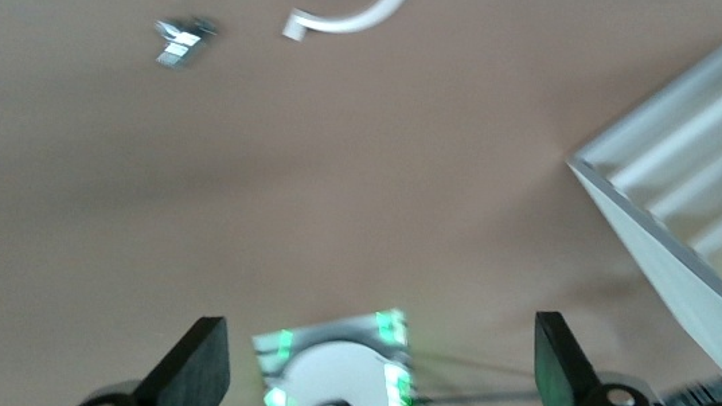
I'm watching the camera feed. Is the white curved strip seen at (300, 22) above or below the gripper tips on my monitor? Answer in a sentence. The white curved strip seen at (300, 22) appears above the gripper tips in the image.
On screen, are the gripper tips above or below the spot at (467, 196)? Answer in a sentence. The gripper tips appear below the spot at (467, 196) in the shot.
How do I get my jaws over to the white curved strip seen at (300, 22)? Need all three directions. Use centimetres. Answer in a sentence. My fingers reach the white curved strip seen at (300, 22) once I move 10.9 cm to the left, 13.9 cm up and 37.9 cm forward.
